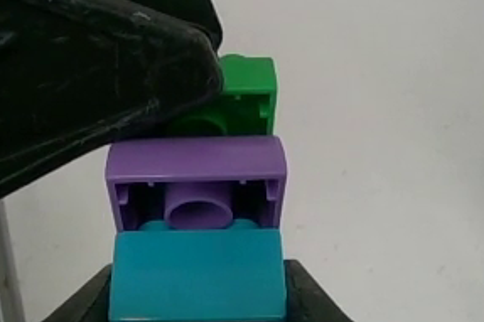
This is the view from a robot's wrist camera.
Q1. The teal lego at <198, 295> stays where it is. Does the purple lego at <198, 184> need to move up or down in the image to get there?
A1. down

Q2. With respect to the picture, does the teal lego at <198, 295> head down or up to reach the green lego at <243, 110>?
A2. up

